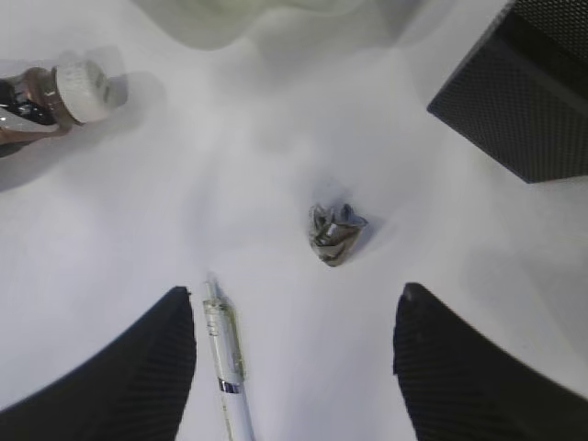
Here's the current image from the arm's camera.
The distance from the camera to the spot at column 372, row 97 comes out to 0.26 metres.
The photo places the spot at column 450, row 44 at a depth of 0.26 metres.
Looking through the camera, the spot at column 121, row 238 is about 0.27 metres away.
